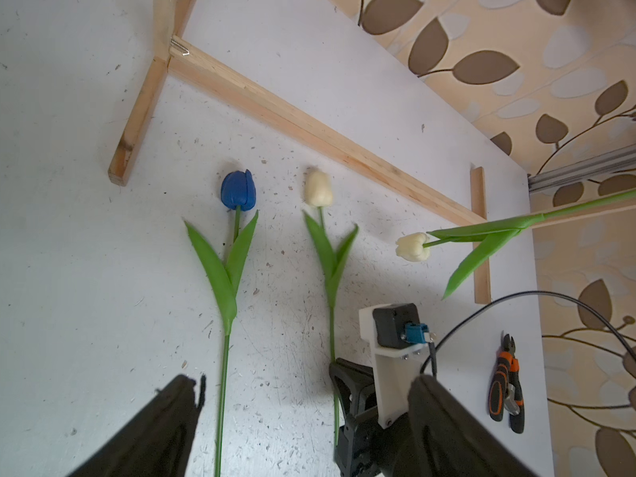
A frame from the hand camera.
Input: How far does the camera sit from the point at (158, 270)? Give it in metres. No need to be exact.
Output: 0.25 m
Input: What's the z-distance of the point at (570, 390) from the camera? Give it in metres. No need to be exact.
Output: 0.65 m
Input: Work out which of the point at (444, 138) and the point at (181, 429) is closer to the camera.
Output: the point at (181, 429)
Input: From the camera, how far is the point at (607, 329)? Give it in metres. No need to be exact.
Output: 0.63 m
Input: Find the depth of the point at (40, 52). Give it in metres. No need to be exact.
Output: 0.23 m
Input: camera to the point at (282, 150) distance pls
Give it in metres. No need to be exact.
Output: 0.35 m
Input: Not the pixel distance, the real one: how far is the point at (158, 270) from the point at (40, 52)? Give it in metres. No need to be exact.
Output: 0.21 m
